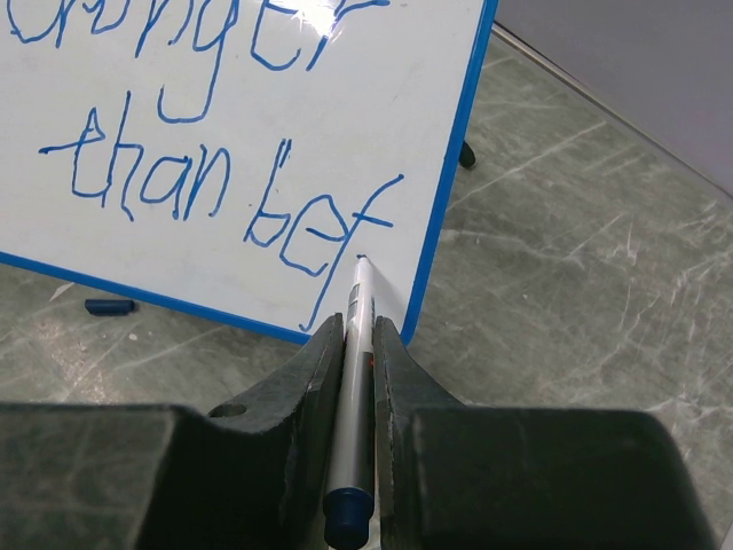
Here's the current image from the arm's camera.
Query: Depth to the marker near x=357, y=327, please. Measure in inches. Answer in a sentence.
Result: The depth is 6 inches.
Query: Please report the distance between the lens and the spot at pixel x=261, y=80. Measure in inches. Answer in a sentence.
Result: The spot at pixel x=261, y=80 sits about 8 inches away.
Query: Which object, the spot at pixel x=315, y=259 or the spot at pixel x=481, y=219, has more distance to the camera? Tell me briefly.
Result: The spot at pixel x=481, y=219.
Query: What's the camera's distance to the spot at pixel x=686, y=131? Measure in inches. Tell me briefly.
Result: About 21 inches from the camera.
Query: i need the depth for the spot at pixel x=686, y=288
Measure in inches. Tell me briefly.
Result: Somewhere near 19 inches.
Query: Which is further into the scene, the spot at pixel x=394, y=73 or the spot at pixel x=480, y=244? Answer in a sentence.
Result: I think the spot at pixel x=480, y=244.
